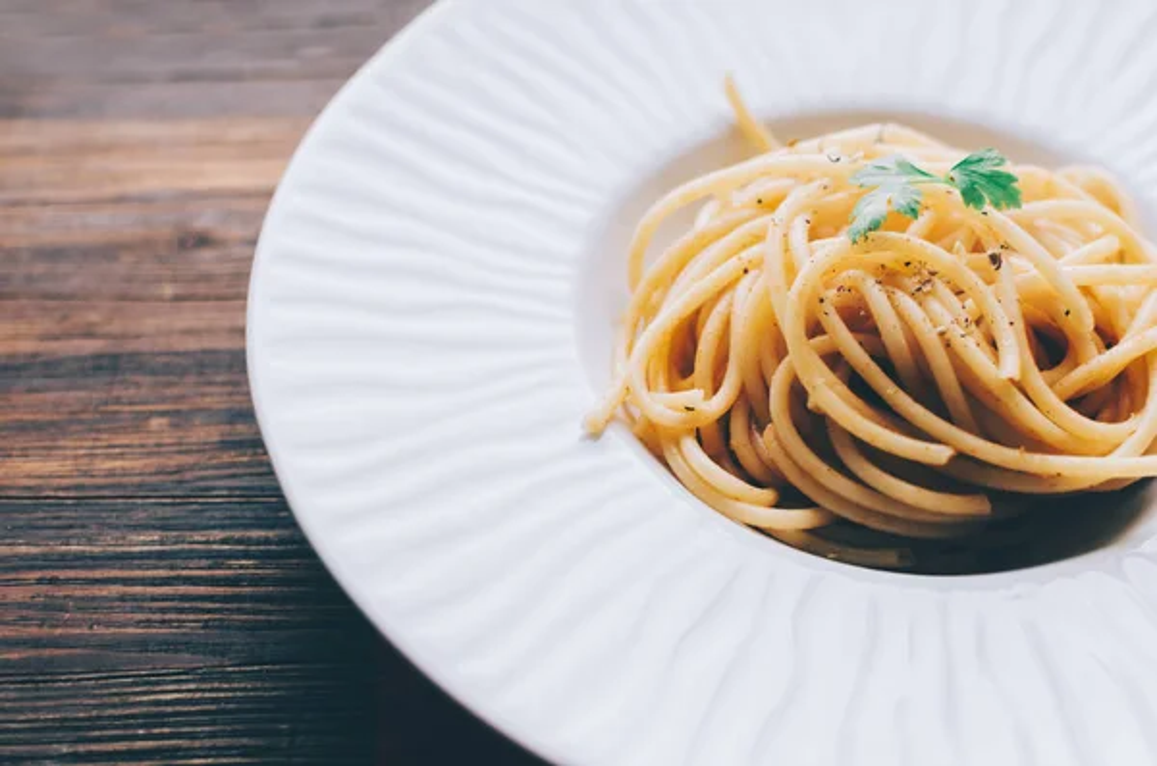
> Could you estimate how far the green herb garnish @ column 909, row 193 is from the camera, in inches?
13.9
